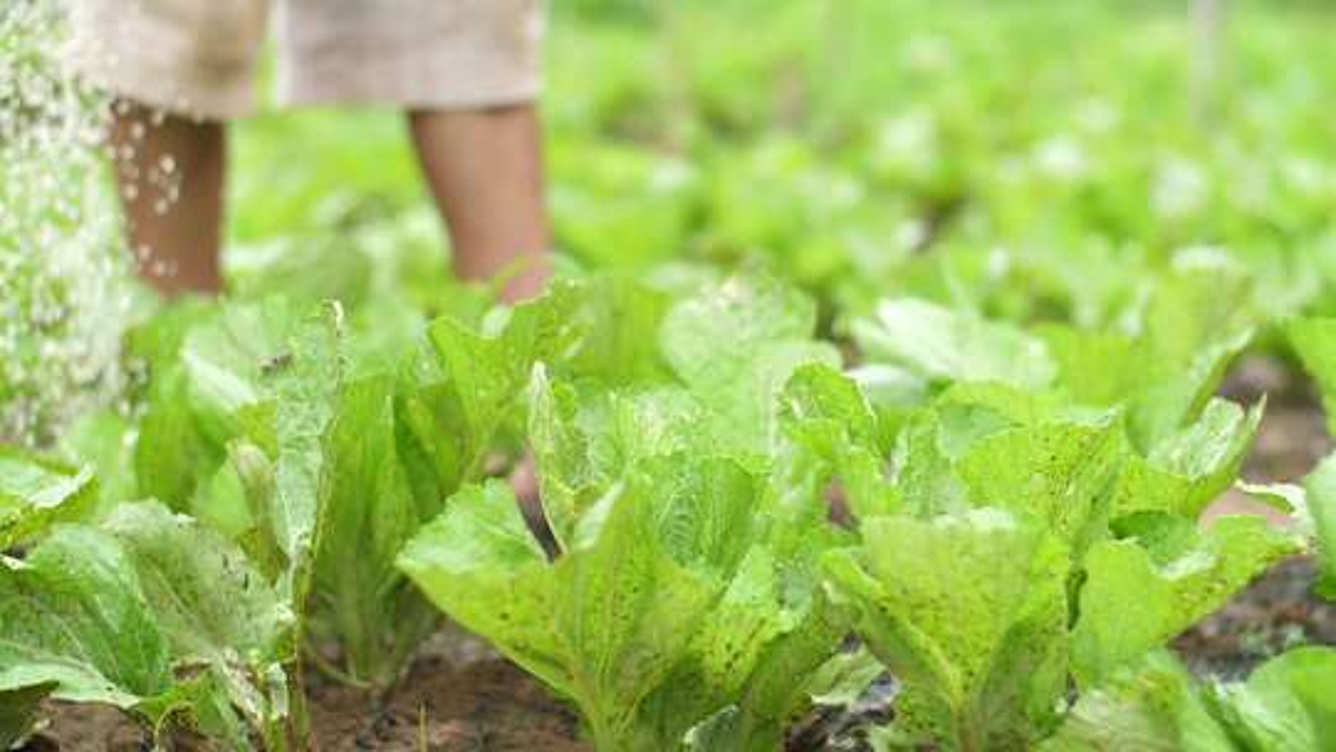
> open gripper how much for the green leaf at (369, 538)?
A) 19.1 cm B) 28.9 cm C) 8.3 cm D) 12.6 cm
C
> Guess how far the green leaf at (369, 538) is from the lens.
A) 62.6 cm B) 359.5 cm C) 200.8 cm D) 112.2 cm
C
